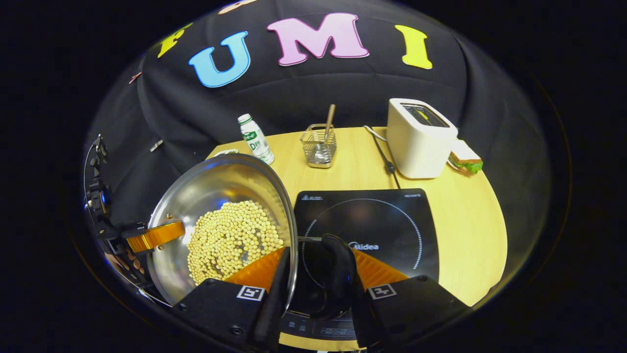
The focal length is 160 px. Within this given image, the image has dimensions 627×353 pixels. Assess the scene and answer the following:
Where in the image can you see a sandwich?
[465,159]

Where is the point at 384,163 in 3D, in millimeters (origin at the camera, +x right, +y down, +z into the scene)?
(200, -56, 411)

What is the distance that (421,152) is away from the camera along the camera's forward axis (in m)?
0.28

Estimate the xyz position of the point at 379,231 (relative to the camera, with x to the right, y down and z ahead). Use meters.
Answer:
(0.108, 0.095, 0.231)

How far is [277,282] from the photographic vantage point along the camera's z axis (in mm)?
76

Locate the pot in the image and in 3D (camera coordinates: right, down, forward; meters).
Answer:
(211, 196), at (-0.164, 0.030, 0.212)

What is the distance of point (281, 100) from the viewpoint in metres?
0.62

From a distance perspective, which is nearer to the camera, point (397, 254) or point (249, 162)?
point (249, 162)

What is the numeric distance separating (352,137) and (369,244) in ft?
1.42

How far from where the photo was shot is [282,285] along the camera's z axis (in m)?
0.08

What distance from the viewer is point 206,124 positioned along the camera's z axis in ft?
2.07

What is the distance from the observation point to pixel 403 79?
18.65 inches

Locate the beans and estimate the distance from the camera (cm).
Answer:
[230,240], 17.6 cm

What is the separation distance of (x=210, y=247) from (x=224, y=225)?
46mm

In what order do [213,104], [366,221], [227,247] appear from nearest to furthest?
[227,247] < [366,221] < [213,104]

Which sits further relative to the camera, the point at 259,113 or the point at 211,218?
the point at 259,113

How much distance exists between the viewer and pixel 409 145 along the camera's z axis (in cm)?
29.4

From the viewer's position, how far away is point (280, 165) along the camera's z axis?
19.46 inches

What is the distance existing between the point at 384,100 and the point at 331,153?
45.2 cm

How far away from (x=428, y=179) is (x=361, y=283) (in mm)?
381
